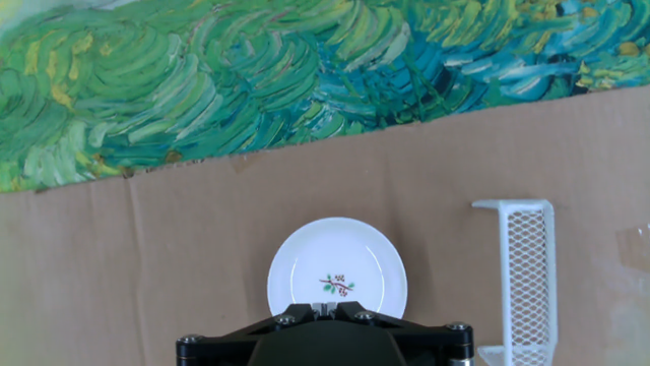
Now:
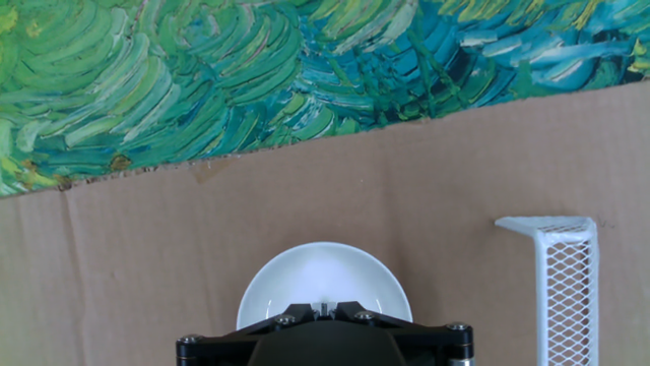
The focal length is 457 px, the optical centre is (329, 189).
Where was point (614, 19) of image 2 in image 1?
[564, 46]
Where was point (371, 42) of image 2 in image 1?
[373, 62]
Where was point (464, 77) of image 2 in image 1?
[447, 90]
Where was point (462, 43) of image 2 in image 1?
[445, 63]
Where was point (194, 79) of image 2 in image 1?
[234, 91]
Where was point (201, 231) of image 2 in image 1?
[237, 211]
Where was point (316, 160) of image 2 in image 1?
[330, 154]
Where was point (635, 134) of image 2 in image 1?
[582, 135]
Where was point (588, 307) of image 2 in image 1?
[547, 272]
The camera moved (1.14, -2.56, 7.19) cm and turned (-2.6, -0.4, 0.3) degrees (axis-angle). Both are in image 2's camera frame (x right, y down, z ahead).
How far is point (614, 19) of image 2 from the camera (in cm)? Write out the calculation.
In image 1: (564, 46)
Lens distortion: small
With the camera's turn undone = (564, 46) rotated by (2.6, 0.4, -0.3) degrees = (571, 21)
Shift in x = 571 - 614 = -43 px
Pixels from centre = 571 - 329 = 242 px
Depth = (focal length · move right - pixels from centre · move ahead) / shift = (457 · 1.14 - 242 · 7.19) / (-43) = (520.98 - 1739.98) / (-43) = -1219 / (-43) = 28.3 cm
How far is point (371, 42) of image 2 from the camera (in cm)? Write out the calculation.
In image 1: (373, 62)
Lens distortion: small
With the camera's turn undone = (373, 62) rotated by (2.6, 0.4, -0.3) degrees = (376, 39)
Shift in x = 376 - 371 = 5 px, too small to triangulate
Depth ≈ 28.7 cm
